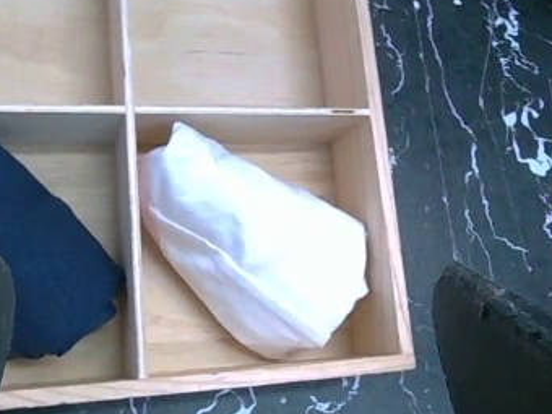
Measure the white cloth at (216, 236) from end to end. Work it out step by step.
True size ≈ 10.1 cm
Endpoints: (142, 196), (350, 309)
Apparent size = √((350 - 142)² + (309 - 196)²) = 237 px
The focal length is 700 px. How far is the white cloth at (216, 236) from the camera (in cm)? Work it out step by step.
Depth = focal length × true size / apparent size = 700 × 10.1 / 237 = 29.8 cm
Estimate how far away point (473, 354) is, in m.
0.12
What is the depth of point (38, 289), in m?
0.27
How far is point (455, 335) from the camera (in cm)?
13.3
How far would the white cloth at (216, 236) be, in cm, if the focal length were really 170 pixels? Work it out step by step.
Depth = focal length × true size / apparent size = 170 × 10.1 / 237 = 7.2 cm
